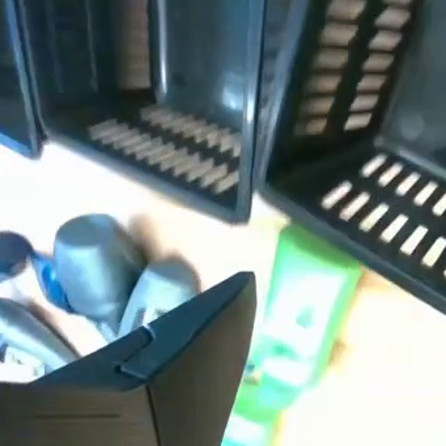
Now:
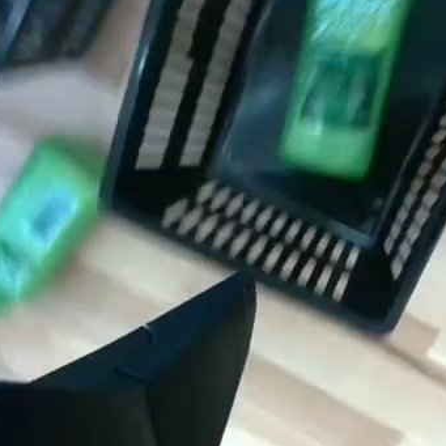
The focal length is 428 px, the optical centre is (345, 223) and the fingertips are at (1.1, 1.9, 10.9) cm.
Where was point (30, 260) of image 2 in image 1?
[306, 356]
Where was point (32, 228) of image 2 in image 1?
[298, 323]
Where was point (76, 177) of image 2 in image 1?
[324, 264]
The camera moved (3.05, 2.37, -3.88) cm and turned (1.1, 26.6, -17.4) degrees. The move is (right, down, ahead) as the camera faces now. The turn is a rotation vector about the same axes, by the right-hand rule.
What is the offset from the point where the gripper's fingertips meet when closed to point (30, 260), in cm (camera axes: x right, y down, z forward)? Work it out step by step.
Same point in image 1: (306, 356)
Lens distortion: small
Corrected for the turn = (306, 356) rotated by (-1.1, -26.6, 17.4) degrees = (30, 337)
Parallax in y = 337 - 260 = 77 px
Pixels from centre = 337 - 223 = 114 px
Depth = (focal length × move down - pixels from centre × move ahead) / parallax = (428 × 2.37 - 114 × (-3.88)) / 77 = (1014.36 - (-442.32)) / 77 = 1456.68 / 77 = 18.9 cm
Right of the camera ≈ -14.1 cm
Down from the camera ≈ 1.6 cm
From the fingertips = (right, down, depth) - fingertips = (-14.1, 1.6, 18.9) - (1.1, 1.9, 10.9) = (-15.2, -0.3, 8.0) cm
Between the fingers? no
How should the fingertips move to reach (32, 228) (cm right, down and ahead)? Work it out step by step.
Same point in image 1: (298, 323)
Lens distortion: small
Corrected for the turn = (298, 323) rotated by (-1.1, -26.6, 17.4) degrees = (33, 296)
Parallax in y = 296 - 228 = 68 px
Pixels from centre = 296 - 223 = 73 px
Depth = (focal length × move down - pixels from centre × move ahead) / parallax = (428 × 2.37 - 73 × (-3.88)) / 68 = (1014.36 - (-283.24)) / 68 = 1297.6 / 68 = 19.1 cm
Right of the camera ≈ -14.2 cm
Down from the camera ≈ 0.2 cm
From the fingertips = (right, down, depth) - fingertips = (-14.2, 0.2, 19.1) - (1.1, 1.9, 10.9) = (-15.3, -1.7, 8.2) cm
Between the fingers? no
